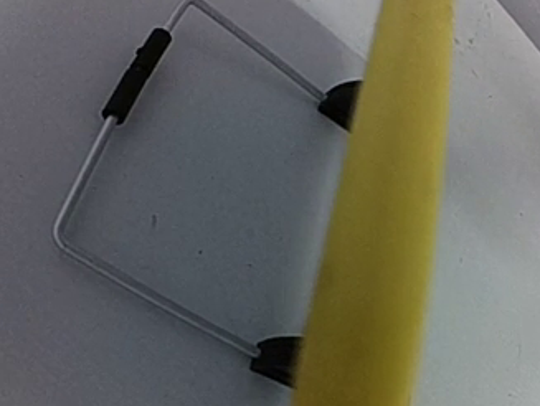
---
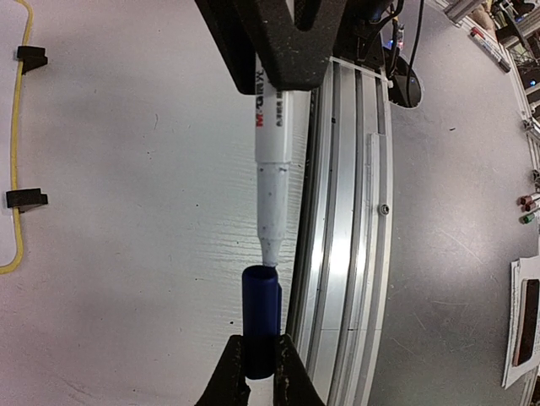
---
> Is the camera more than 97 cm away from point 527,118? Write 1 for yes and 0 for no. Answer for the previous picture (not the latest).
0
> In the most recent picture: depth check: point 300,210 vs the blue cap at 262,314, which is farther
point 300,210
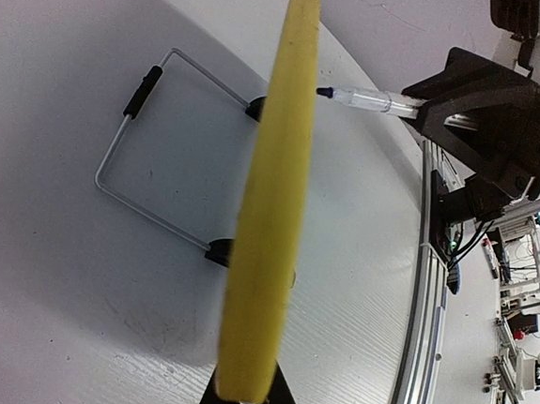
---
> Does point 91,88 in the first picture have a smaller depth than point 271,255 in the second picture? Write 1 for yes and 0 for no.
0
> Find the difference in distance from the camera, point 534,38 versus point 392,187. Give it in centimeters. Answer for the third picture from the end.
53.8
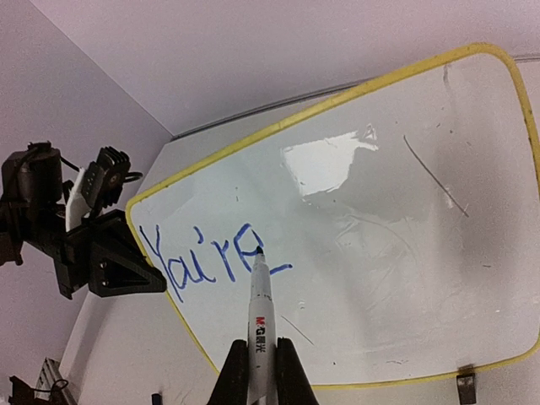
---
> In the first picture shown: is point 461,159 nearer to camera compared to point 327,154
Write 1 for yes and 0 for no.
0
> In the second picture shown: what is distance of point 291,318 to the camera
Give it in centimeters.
24.5
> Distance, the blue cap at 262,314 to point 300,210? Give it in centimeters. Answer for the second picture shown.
19.7
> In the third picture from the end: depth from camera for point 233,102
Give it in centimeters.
27.3
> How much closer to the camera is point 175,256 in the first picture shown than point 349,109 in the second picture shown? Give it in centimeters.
6.5
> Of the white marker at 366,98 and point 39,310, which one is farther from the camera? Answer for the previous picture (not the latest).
point 39,310
